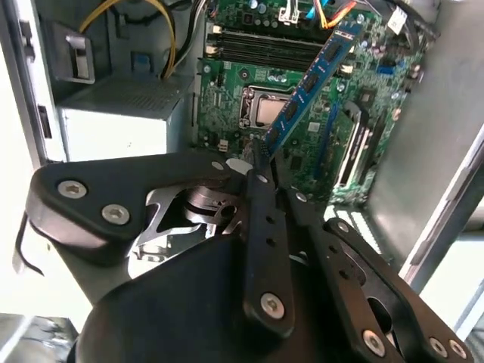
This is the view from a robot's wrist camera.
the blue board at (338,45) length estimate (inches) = 3.0
